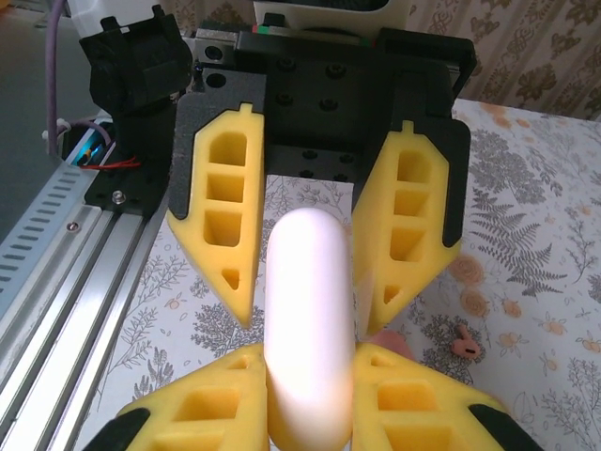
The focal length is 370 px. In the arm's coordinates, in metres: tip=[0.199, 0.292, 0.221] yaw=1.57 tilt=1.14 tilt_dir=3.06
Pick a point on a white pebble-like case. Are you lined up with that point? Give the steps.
White pebble-like case: pixel (310, 337)
Going straight down, the gripper lands at: (307, 365)
Offset right in the image ≈ -0.003 m
Offset up in the image ≈ -0.001 m
Image right, in the arm's axes = (cos(yaw), sin(yaw)) = (cos(1.57), sin(1.57)) = (0.001, 1.000)
Image up, in the arm's axes = (-sin(yaw), cos(yaw)) = (-1.000, 0.001)
Move = offset right · image right + offset up · image up = -0.003 · (0.001, 1.000) + (-0.001) · (-1.000, 0.001) = (0.001, -0.003) m
Target = tip + move = (0.199, 0.292) + (0.001, -0.003) = (0.200, 0.289) m
Distance to move = √(0.001² + (-0.003)²) = 0.003 m
Lined up (within 0.02 m)? 0.003 < 0.02, so yes
